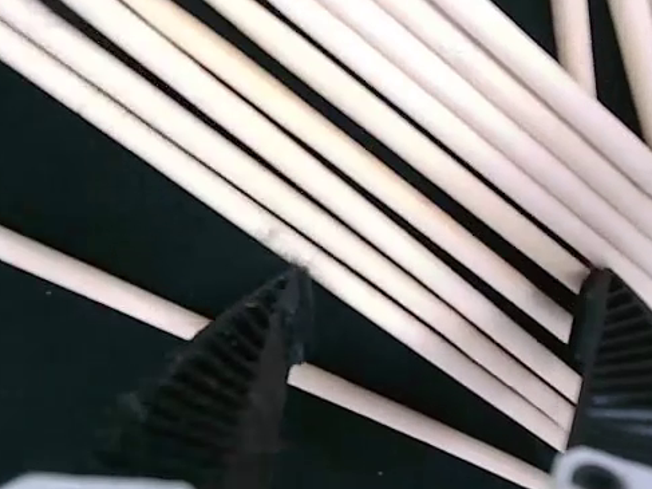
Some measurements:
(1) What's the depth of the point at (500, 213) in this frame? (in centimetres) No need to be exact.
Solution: 13 cm
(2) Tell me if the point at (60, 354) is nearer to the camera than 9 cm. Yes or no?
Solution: No
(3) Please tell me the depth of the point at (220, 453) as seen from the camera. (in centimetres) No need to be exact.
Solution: 9 cm
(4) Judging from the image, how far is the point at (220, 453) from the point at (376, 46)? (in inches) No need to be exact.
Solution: 3 in
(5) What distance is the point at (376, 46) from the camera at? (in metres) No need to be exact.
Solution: 0.11 m
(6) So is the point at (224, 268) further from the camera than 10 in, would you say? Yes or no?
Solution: No
